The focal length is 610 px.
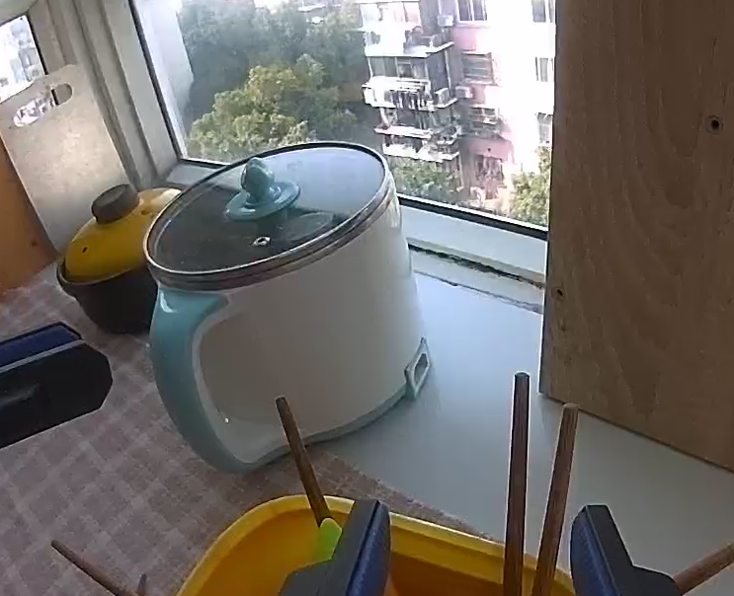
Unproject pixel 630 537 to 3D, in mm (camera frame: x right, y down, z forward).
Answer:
(147, 136, 302)

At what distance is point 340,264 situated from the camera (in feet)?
1.13

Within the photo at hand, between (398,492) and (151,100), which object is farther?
(151,100)

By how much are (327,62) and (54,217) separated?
447 millimetres

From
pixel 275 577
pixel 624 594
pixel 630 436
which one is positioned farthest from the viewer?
pixel 630 436

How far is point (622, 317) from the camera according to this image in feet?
1.08

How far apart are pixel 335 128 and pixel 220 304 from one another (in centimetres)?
35.2

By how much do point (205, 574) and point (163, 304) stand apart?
0.595 ft

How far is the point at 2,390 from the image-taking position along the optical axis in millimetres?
134

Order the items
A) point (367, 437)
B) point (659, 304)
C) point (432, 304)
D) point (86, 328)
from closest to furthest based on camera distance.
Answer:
point (659, 304)
point (367, 437)
point (432, 304)
point (86, 328)

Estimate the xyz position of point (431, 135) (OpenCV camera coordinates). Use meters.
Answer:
(0.056, -0.150, 0.545)

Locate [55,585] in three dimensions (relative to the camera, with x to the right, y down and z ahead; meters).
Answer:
(-0.232, 0.194, 0.358)

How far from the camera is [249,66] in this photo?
65.7cm

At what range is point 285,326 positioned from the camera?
347 mm

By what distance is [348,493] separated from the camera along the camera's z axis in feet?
1.22

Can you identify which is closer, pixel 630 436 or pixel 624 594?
pixel 624 594

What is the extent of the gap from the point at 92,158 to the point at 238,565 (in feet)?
2.42

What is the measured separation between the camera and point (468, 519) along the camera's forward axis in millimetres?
338

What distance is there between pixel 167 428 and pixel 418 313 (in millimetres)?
219

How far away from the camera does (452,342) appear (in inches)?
18.43

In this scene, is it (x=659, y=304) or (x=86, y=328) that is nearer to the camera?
(x=659, y=304)

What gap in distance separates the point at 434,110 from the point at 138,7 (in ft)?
1.61

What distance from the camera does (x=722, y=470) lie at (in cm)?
31.8
